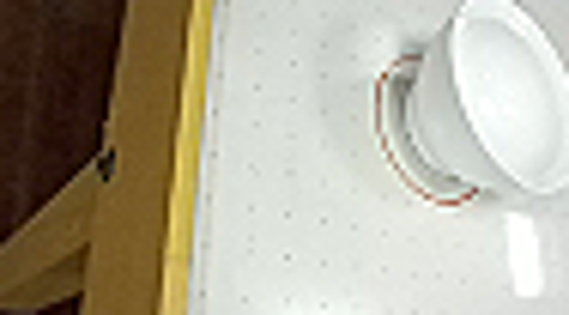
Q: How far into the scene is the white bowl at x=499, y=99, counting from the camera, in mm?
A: 433 mm
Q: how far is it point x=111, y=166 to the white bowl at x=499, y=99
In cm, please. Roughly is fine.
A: 30 cm
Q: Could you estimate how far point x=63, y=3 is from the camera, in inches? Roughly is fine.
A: 46 in
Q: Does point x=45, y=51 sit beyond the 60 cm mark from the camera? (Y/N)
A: Y
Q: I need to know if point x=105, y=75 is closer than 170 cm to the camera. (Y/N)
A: Y
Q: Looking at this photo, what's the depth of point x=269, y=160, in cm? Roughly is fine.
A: 34 cm
